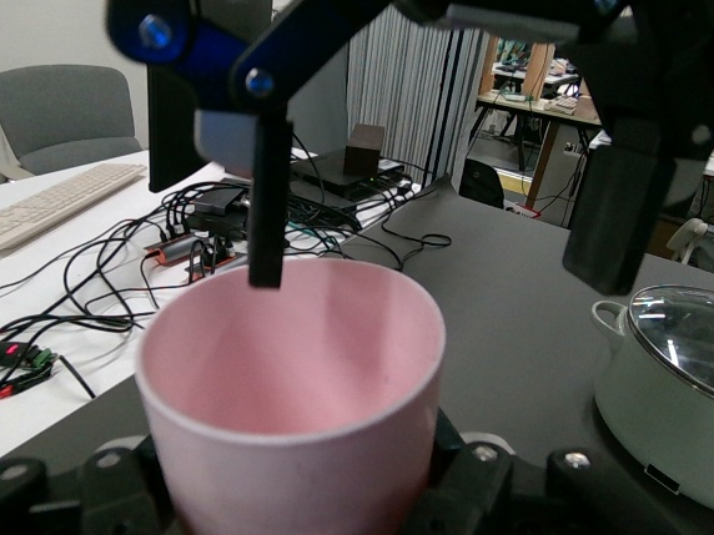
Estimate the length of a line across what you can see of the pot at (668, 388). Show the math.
True size ≈ 22.4 cm
Opposite edges: (665, 286), (665, 485)
Size in the image = 485 − 286 = 199 px
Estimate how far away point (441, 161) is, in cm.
124.9
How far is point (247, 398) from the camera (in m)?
0.14
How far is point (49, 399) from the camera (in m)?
0.55
